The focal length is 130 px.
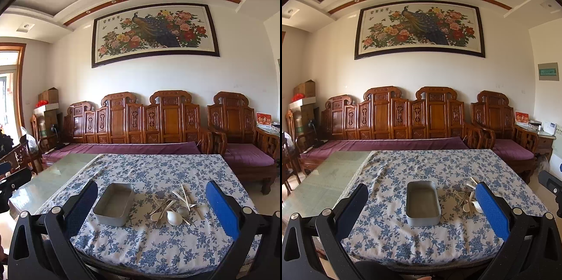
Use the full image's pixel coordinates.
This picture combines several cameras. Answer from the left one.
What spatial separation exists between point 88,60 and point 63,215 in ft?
7.43

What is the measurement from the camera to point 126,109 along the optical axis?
1736mm

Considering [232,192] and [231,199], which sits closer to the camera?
[231,199]

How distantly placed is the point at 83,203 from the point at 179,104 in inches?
63.96

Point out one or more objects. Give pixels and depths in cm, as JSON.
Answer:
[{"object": "blue-flowered tablecloth", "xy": [152, 172], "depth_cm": 76.8}, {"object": "grey metal tin", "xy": [113, 203], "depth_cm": 53.0}]

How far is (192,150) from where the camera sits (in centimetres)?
127.7

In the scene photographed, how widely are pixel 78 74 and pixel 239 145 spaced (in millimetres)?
2561

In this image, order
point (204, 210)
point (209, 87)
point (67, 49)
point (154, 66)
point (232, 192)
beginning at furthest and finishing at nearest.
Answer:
point (67, 49) → point (154, 66) → point (209, 87) → point (232, 192) → point (204, 210)

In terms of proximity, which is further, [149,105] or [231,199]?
[149,105]

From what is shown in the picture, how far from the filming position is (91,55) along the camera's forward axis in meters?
1.70

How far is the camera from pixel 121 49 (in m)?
1.56

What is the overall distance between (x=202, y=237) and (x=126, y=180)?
0.49 meters

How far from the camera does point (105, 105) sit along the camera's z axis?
5.970 feet

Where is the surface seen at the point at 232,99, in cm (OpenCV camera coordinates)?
(116.2, -53.0, 134.0)

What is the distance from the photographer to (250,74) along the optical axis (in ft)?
3.87

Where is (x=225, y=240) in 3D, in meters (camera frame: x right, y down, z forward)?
(0.268, 0.324, 0.265)

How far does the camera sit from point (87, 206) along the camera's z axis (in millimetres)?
91

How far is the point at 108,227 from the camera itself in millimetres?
403
